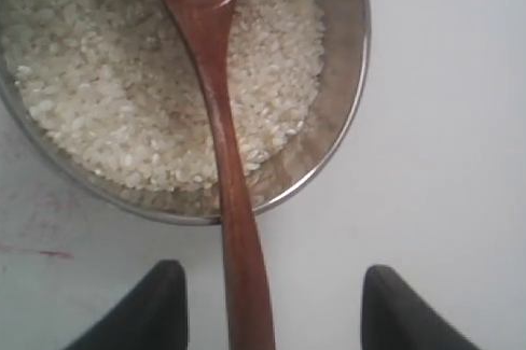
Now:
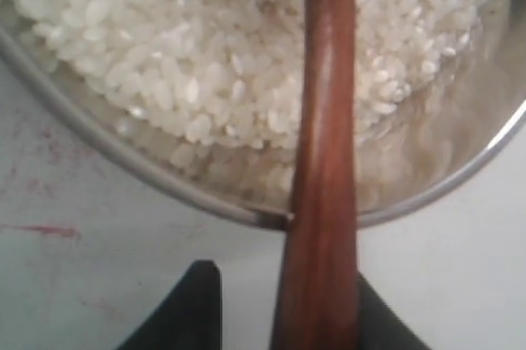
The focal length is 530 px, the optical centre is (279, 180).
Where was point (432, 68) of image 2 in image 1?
[280, 142]
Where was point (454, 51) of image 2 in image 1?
[294, 131]
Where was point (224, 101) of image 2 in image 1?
[148, 165]
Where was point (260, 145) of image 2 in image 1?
[172, 189]
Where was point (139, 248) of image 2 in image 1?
[113, 267]
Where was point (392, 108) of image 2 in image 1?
[257, 166]
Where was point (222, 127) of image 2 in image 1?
[148, 179]
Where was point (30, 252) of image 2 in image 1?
[43, 267]
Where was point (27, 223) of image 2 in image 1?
[42, 249]
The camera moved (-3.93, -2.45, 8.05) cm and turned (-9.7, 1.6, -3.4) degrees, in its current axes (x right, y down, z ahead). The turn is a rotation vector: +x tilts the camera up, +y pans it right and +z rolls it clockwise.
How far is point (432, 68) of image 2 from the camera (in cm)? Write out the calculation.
Same point in image 1: (280, 142)
Lens distortion: small
With the camera's turn undone = (280, 142) rotated by (9.7, -1.6, 3.4) degrees = (270, 50)
Disparity in x = 270 - 432 = -162 px
Pixels from centre = 270 - 279 = -9 px
Depth = (focal length * move right - pixels from centre * move ahead) / disparity = (530 * (-3.93) - (-9) * 8.05) / (-162) = (-2082.9 - (-72.45)) / (-162) = -2010.45 / (-162) = 12.4 cm
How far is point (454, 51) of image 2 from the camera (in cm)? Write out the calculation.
Same point in image 1: (294, 131)
Lens distortion: small
With the camera's turn undone = (294, 131) rotated by (9.7, -1.6, 3.4) degrees = (285, 39)
Disparity in x = 285 - 454 = -169 px
Pixels from centre = 285 - 279 = 6 px
Depth = (focal length * move right - pixels from centre * move ahead) / disparity = (530 * (-3.93) - 6 * 8.05) / (-169) = (-2082.9 - 48.3) / (-169) = -2131.2 / (-169) = 12.6 cm
